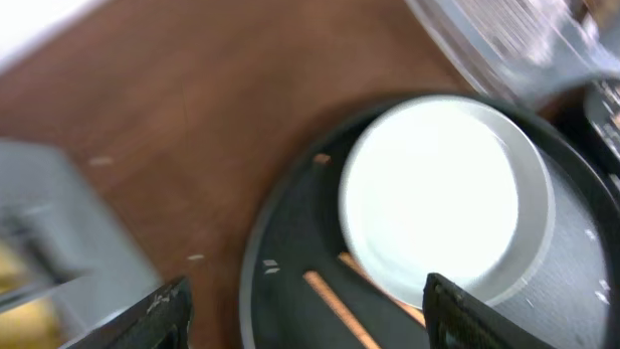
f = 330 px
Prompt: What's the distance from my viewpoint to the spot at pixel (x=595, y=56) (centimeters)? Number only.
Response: 30.7

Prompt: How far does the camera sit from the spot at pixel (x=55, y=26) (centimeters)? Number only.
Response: 30.0

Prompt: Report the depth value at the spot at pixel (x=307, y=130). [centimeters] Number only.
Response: 31.0

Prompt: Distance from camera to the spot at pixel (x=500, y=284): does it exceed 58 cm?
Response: No

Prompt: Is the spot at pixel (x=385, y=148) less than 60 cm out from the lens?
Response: Yes

